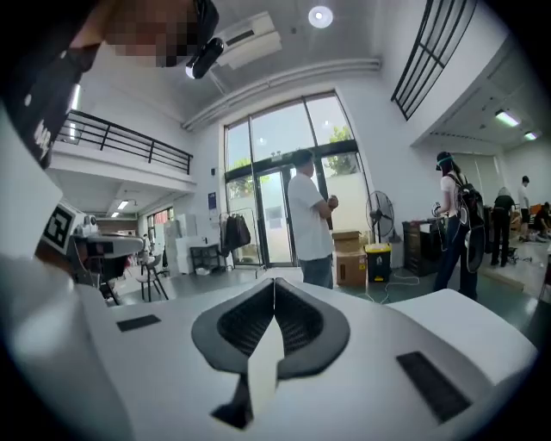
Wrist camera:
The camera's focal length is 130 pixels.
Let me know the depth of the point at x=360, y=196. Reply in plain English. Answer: The depth is 2.41 metres.
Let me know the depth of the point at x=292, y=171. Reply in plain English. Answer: The depth is 2.88 metres.
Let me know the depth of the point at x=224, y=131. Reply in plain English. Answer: The depth is 3.46 metres.
